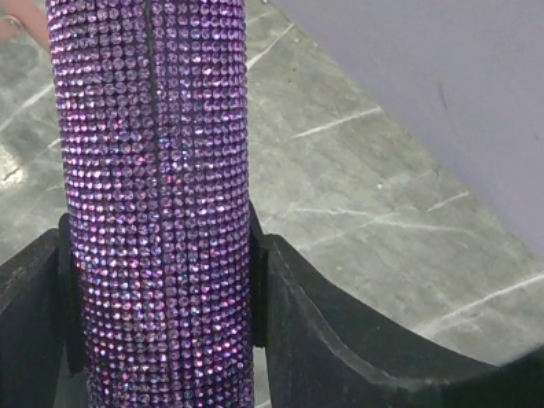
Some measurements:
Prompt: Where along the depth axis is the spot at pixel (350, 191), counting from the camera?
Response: approx. 410 mm

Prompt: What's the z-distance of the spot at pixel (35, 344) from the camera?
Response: approx. 100 mm

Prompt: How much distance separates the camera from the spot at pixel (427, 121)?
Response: approx. 413 mm

